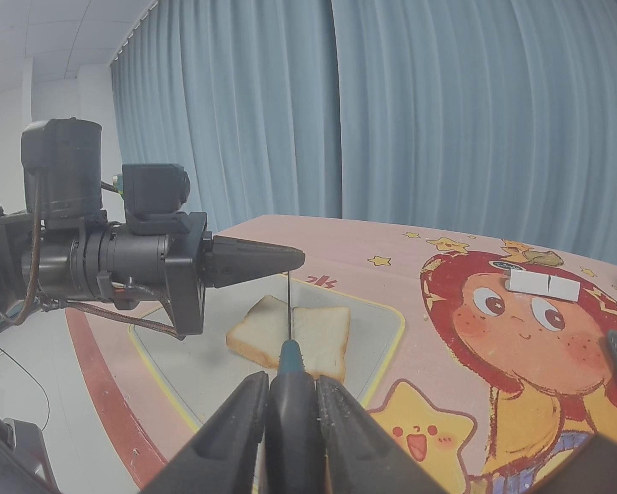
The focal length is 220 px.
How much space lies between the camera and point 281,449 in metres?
0.056

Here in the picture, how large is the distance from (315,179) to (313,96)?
41.0 cm

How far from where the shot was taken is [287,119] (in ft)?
3.523

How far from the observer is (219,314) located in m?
0.225

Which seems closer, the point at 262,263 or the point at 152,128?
the point at 262,263

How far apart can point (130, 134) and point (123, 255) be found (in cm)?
290.6

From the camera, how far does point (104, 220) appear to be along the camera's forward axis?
11.7 cm

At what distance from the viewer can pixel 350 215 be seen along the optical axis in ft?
3.483

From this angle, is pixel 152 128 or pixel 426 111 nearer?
pixel 426 111

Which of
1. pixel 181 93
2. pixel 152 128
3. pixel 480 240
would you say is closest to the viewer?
pixel 480 240

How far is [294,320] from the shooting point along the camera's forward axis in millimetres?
195

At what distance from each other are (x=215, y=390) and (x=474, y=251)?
17.42 inches

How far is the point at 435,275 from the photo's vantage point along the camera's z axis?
283 millimetres

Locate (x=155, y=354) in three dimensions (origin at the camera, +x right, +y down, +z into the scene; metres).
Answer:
(-0.147, 0.101, 0.168)

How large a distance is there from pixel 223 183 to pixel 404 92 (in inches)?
48.67

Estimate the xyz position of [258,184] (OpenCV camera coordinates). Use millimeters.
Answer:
(-313, -397, 1363)

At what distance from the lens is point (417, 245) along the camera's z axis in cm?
38.8

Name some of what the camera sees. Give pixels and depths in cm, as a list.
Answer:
- pale cutting mat (210,364): 16.1 cm
